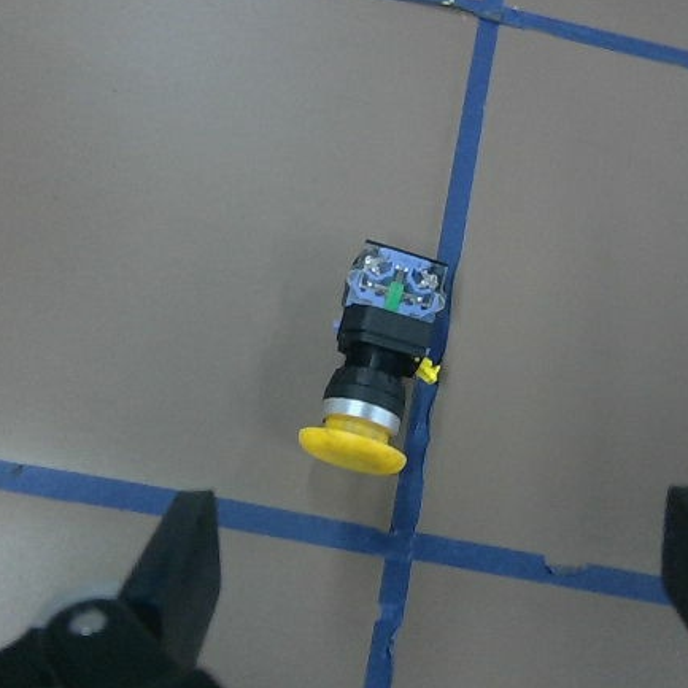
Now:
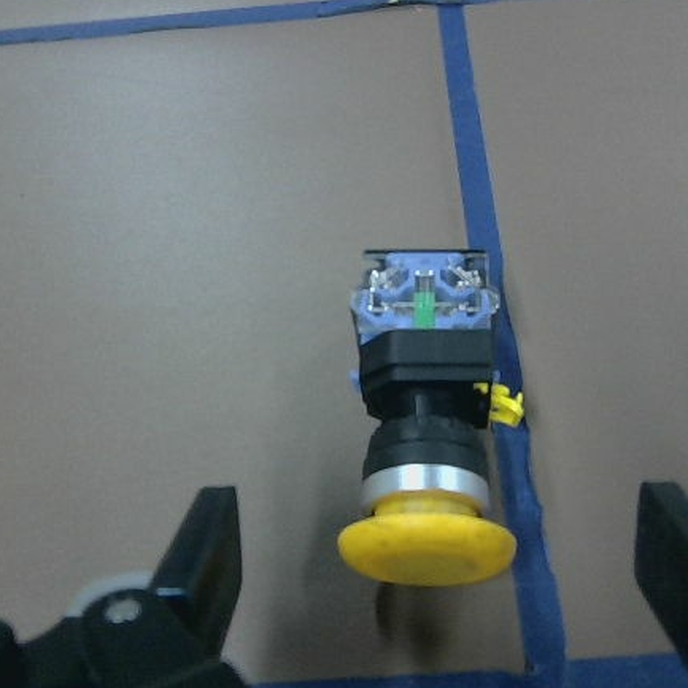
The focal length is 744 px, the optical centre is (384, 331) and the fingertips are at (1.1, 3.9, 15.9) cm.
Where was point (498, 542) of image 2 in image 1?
[396, 460]
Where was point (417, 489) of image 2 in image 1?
[356, 416]
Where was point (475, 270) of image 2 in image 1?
[436, 275]
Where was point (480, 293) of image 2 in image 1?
[434, 295]
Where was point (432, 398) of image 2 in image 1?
[382, 357]
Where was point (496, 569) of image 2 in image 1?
[389, 472]
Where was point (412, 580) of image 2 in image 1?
[336, 464]
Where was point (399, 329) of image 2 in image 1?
[374, 306]
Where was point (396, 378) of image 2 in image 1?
[362, 340]
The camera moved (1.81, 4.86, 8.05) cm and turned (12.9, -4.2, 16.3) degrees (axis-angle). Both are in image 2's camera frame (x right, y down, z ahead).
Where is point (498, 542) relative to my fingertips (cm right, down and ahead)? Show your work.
Match in image 1: (396, 460)
Lens distortion: small
With the camera's turn undone = (396, 460) rotated by (-12.9, 4.2, -16.3) degrees = (516, 624)
Disparity in y = 624 - 542 = 82 px
Pixels from centre = 624 - 331 = 293 px
Depth = (focal length * move down - pixels from centre * move ahead) / disparity = (744 * 4.86 - 293 * 8.05) / 82 = (3615.84 - 2358.65) / 82 = 1257.19 / 82 = 15.3 cm
Right of the camera = (x - centre x) * depth / focal length = (498 - 384) * 15.3 / 744 = 2.3 cm
Down from the camera = (y - centre y) * depth / focal length = (542 - 331) * 15.3 / 744 = 4.3 cm
Offset = (right, down, depth) - fingertips = (2.3, 4.3, 15.3) - (1.1, 3.9, 15.9) = (1.2, 0.4, -0.6) cm
Would the fingertips close on that exact spot? yes
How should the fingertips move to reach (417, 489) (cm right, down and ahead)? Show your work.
Match in image 1: (356, 416)
Lens distortion: small
With the camera's turn undone = (356, 416) rotated by (-12.9, 4.2, -16.3) degrees = (461, 588)
Disparity in y = 588 - 489 = 99 px
Pixels from centre = 588 - 331 = 257 px
Depth = (focal length * move down - pixels from centre * move ahead) / disparity = (744 * 4.86 - 257 * 8.05) / 99 = (3615.84 - 2068.85) / 99 = 1546.99 / 99 = 15.6 cm
Right of the camera = (x - centre x) * depth / focal length = (417 - 384) * 15.6 / 744 = 0.7 cm
Down from the camera = (y - centre y) * depth / focal length = (489 - 331) * 15.6 / 744 = 3.3 cm
Offset = (right, down, depth) - fingertips = (0.7, 3.3, 15.6) - (1.1, 3.9, 15.9) = (-0.4, -0.6, -0.3) cm
Would the fingertips close on that exact spot? yes
